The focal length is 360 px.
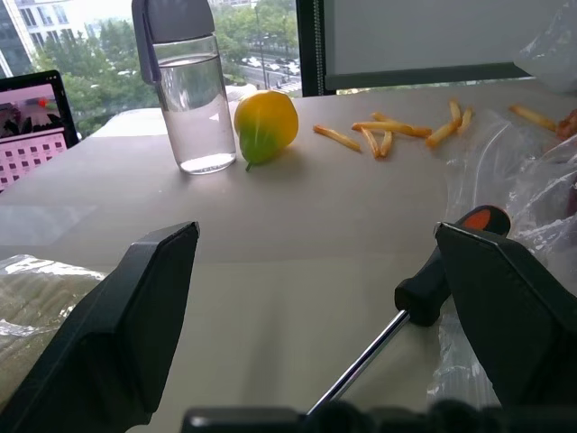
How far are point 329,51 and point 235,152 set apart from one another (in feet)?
1.982

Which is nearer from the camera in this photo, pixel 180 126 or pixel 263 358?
pixel 263 358

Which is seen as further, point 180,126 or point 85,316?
point 180,126

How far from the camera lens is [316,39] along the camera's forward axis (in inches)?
31.83

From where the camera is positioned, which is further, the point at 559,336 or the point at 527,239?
the point at 527,239

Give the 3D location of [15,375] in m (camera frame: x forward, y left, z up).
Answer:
(0.134, 0.104, -0.060)

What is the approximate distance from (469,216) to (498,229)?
1.6 cm

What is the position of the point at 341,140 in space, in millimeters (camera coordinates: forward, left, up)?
(361, -53, 79)

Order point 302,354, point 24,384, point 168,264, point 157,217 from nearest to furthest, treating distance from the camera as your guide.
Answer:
point 24,384, point 168,264, point 302,354, point 157,217

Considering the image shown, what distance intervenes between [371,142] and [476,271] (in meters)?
0.269

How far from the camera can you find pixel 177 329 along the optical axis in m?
0.082

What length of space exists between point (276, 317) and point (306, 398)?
42mm

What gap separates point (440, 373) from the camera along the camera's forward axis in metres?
0.131

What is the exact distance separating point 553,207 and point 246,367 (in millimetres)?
169

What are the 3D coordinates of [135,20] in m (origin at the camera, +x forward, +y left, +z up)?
(0.282, 0.122, 0.159)

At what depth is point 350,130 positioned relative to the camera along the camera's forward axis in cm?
38.0

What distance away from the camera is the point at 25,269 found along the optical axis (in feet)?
0.680

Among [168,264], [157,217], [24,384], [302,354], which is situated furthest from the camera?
[157,217]

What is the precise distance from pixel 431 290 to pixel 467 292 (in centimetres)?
7.0

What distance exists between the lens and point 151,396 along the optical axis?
0.069 metres

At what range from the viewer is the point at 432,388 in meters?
0.127

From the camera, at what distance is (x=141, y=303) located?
65mm

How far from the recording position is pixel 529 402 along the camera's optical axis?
0.065 meters
